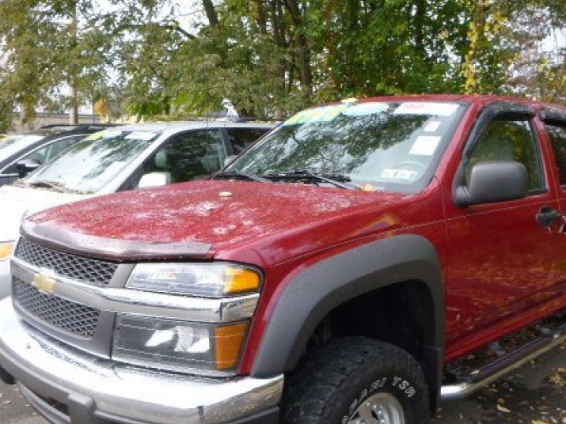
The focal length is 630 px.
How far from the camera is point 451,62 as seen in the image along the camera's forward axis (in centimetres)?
996

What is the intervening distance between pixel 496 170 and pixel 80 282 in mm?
1866

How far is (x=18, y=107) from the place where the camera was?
11918 millimetres

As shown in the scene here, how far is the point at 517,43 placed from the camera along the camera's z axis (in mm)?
8198

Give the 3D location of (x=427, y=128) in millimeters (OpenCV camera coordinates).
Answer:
(765, -443, 3334)

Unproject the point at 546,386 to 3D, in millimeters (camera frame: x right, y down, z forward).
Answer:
(1832, 1213, 4235)

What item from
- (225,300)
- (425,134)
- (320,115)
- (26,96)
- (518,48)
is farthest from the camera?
(26,96)

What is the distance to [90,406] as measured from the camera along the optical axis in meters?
2.25

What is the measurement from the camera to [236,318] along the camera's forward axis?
2187 millimetres

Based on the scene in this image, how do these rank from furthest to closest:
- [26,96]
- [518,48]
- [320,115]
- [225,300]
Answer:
[26,96], [518,48], [320,115], [225,300]

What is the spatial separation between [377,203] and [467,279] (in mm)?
694

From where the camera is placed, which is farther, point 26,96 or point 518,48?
point 26,96

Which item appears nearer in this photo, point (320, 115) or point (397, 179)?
point (397, 179)

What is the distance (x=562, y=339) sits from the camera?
383 cm

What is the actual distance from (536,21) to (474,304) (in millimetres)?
5745

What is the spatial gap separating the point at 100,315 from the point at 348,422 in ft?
3.43

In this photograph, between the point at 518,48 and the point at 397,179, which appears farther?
the point at 518,48

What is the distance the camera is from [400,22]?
9067mm

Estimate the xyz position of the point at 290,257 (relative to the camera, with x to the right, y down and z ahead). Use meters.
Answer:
(0.03, 0.17, 2.31)

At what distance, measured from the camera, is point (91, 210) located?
2.94 meters

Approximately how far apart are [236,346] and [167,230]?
0.54 m

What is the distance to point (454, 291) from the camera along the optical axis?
2.99 metres

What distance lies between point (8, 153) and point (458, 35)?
6790mm
